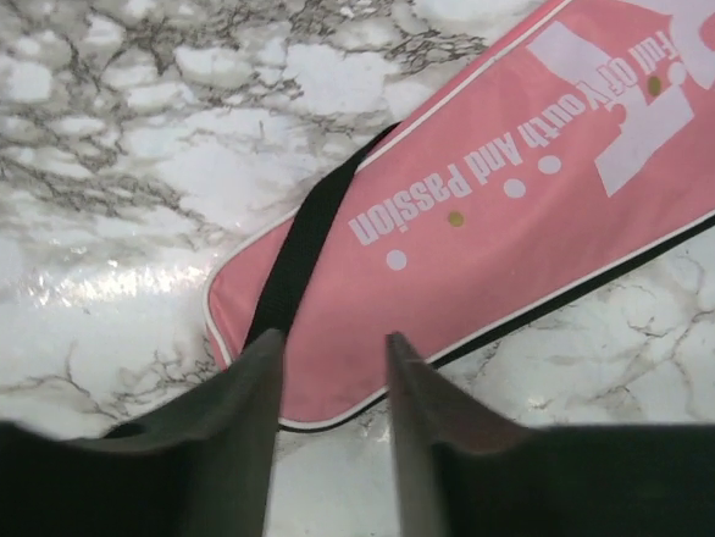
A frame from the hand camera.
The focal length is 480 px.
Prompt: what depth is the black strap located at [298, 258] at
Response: 23.0cm

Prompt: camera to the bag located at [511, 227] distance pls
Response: 25.1cm

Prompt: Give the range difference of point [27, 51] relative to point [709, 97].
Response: -4.0cm

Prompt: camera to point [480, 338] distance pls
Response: 25.4cm

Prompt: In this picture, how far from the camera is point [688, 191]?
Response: 27.5cm

